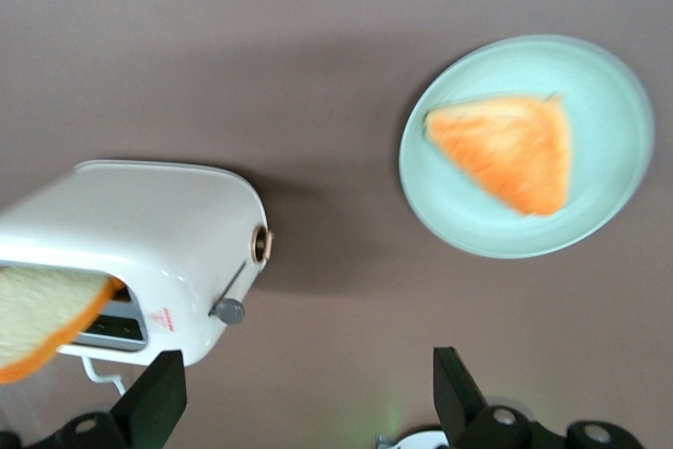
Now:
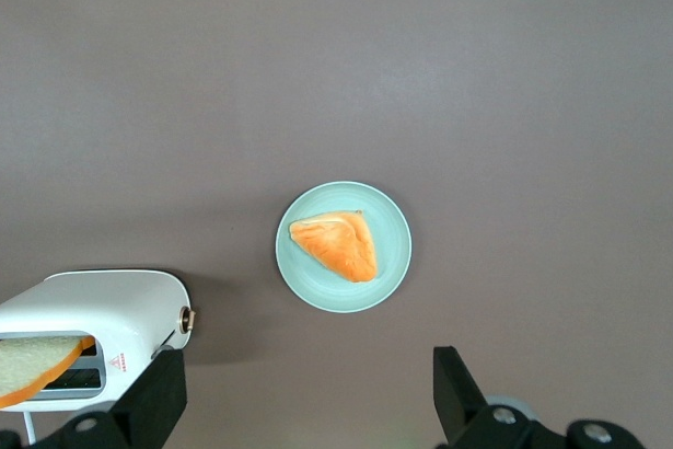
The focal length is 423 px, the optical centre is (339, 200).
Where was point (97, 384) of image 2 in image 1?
[140, 337]
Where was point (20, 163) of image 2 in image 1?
out of view
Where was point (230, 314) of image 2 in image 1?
[322, 236]
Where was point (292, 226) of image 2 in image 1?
[433, 116]
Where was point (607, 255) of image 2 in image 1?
out of view
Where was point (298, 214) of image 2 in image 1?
[444, 94]
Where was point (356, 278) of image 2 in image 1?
[528, 210]
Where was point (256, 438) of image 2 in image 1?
[349, 378]
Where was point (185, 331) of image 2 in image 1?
[259, 259]
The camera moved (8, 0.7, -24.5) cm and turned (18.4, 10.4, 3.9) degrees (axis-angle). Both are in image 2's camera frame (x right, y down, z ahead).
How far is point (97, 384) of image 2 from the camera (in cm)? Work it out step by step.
Same point in image 1: (140, 337)
Lens distortion: small
With the camera's turn undone = (140, 337) rotated by (-18.4, -10.4, -3.9) degrees = (0, 566)
Parallax in y = 566 − 384 = 182 px
Pixels from centre = 566 − 200 = 366 px
Depth = (focal length × move down − pixels from centre × move ahead) ÷ parallax = (423 × 0.7 − 366 × (-24.5)) ÷ 182 = (296.1 − (-8967)) ÷ 182 = 9263.1 ÷ 182 = 50.9 cm
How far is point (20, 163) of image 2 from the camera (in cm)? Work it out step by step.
Same point in image 1: out of view, so can't triangulate
Depth by eye ≈ 62.1 cm
